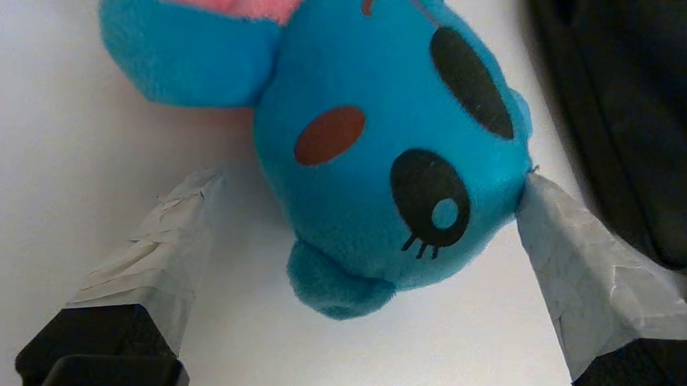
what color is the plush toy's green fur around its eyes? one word blue
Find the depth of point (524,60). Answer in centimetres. 31.1 centimetres
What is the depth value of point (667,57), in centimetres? 26.6 centimetres
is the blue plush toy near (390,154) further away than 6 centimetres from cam yep
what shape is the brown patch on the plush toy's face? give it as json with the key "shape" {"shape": "oval"}
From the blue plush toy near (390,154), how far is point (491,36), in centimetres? 25.8 centimetres
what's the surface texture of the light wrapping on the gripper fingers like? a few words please wrinkled, layered and tape-like
